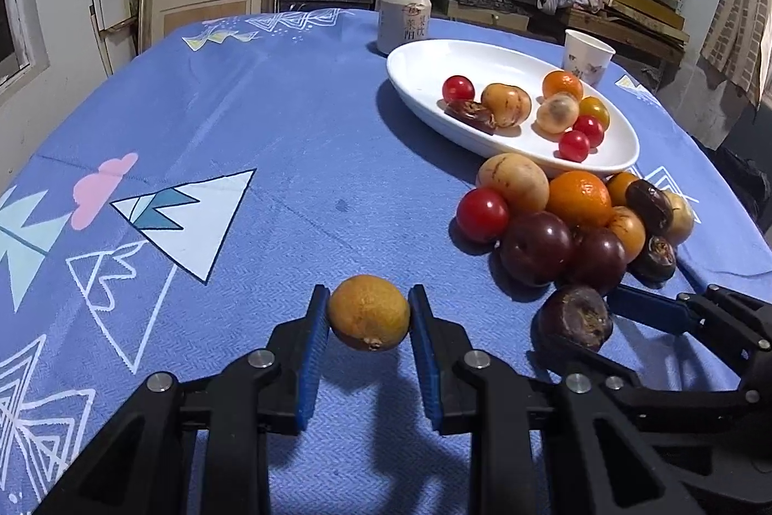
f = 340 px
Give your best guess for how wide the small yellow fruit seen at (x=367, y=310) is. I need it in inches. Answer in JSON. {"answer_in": 1.1}
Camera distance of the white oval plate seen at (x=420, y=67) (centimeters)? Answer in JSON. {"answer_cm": 32.3}
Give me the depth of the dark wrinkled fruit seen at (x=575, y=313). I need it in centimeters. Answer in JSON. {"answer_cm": 13.2}
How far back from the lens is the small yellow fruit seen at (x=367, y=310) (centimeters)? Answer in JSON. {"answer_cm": 10.3}
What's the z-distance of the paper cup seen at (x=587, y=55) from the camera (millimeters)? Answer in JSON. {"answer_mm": 318}
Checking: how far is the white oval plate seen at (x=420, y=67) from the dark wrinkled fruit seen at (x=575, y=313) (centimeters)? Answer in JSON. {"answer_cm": 27.8}
